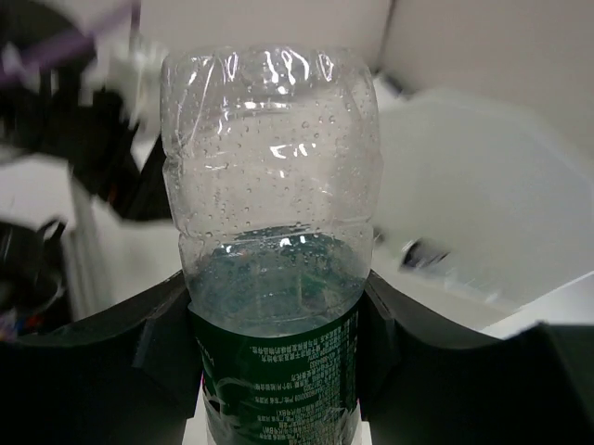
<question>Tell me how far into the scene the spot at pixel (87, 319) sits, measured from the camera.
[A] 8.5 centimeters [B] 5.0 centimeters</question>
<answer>[A]</answer>
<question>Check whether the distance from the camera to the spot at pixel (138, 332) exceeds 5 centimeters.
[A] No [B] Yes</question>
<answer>[B]</answer>
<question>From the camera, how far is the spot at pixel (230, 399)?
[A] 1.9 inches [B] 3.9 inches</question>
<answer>[B]</answer>
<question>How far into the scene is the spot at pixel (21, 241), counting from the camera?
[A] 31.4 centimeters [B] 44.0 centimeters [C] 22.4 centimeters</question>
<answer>[B]</answer>
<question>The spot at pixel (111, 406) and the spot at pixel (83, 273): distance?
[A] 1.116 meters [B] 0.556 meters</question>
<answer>[B]</answer>
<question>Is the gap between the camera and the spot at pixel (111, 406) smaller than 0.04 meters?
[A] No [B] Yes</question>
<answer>[A]</answer>
